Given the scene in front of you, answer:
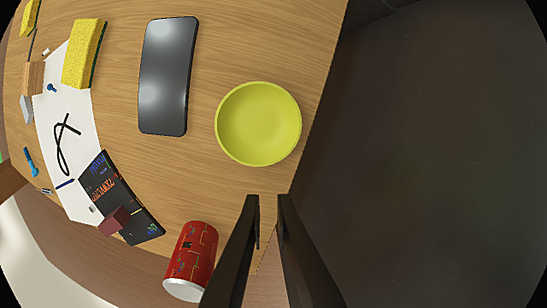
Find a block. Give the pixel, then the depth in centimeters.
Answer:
(114, 221), 20.9 centimeters

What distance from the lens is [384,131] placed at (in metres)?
0.192

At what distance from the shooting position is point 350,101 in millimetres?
279

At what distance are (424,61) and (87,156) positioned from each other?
511 millimetres

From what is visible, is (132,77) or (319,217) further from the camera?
(319,217)

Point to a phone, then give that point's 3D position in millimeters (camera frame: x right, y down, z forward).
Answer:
[166,75], at (-131, -96, 184)

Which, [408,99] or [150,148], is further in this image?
[150,148]

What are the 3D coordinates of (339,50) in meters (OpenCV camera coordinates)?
(0.148, -0.230, 0.348)

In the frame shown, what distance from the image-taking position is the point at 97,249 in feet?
4.027

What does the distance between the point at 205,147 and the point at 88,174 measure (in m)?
0.249

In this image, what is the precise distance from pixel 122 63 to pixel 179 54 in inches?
3.89

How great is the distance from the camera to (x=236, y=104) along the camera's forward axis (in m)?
0.209

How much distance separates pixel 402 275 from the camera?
0.111m

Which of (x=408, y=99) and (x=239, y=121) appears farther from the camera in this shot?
(x=239, y=121)

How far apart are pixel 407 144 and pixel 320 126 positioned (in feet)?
0.778

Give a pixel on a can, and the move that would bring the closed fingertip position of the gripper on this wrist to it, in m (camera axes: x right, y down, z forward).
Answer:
(192, 261), offset (-0.101, 0.104, 0.072)

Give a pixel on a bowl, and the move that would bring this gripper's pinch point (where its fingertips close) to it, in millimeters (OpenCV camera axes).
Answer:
(258, 123), offset (-15, -72, 103)

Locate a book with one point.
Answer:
[116,195]

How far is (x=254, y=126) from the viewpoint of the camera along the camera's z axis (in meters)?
0.225

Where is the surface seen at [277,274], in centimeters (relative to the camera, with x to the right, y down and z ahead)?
(3.6, 112.5, 146.8)

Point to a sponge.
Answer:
(92, 57)

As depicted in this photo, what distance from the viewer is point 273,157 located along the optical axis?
227 millimetres

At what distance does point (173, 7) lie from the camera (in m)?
0.158
